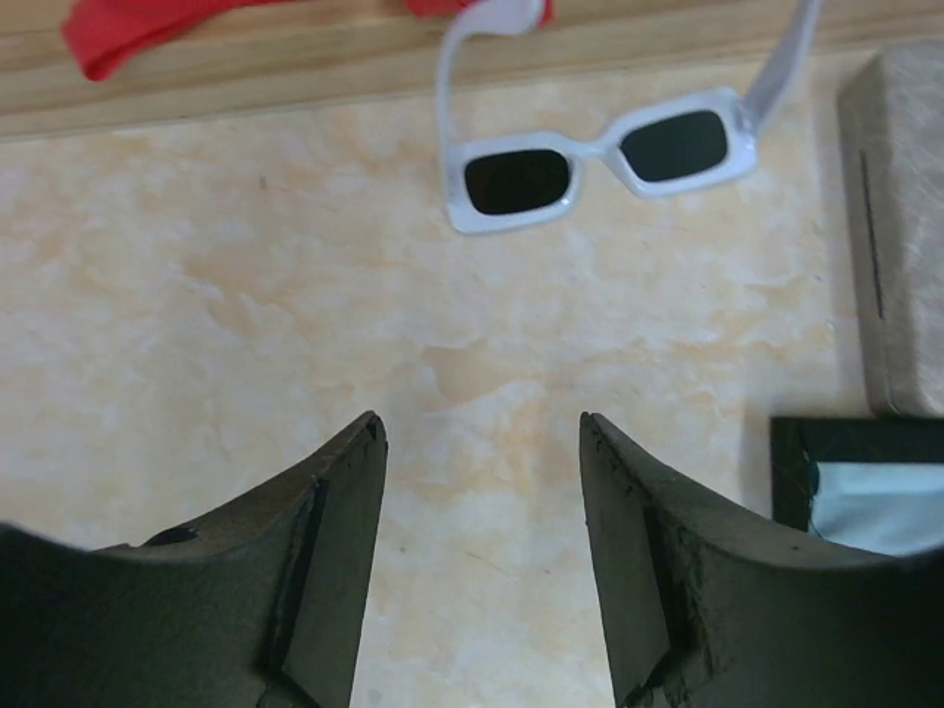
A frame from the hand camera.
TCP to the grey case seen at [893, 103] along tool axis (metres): 0.154
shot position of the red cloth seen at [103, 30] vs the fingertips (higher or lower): higher
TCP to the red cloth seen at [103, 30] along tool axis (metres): 0.160
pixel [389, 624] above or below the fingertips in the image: below
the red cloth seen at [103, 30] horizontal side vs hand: left
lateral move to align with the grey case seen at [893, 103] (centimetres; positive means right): 17.1
